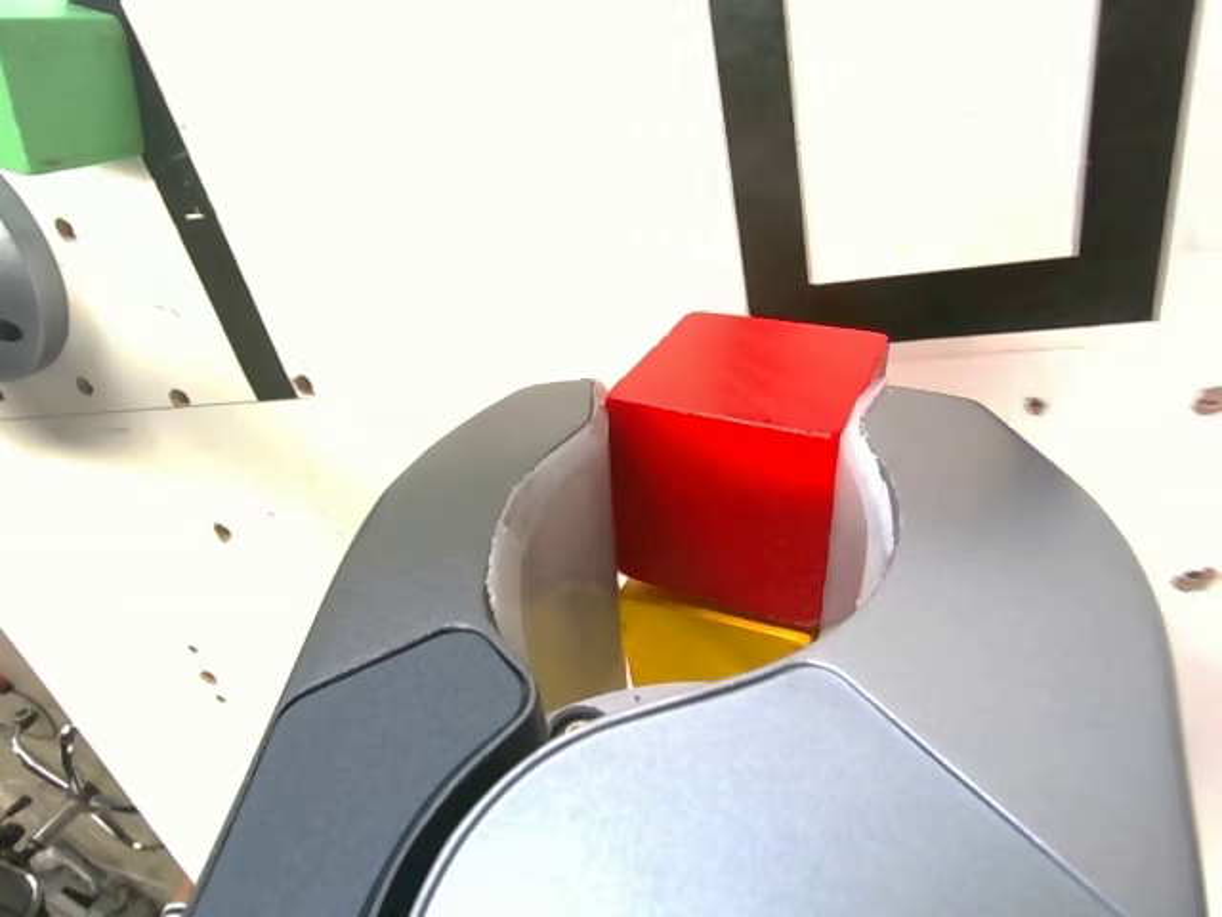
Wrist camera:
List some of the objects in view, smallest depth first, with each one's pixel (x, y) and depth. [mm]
1. yellow block: [667, 639]; 133 mm
2. green cube: [67, 94]; 213 mm

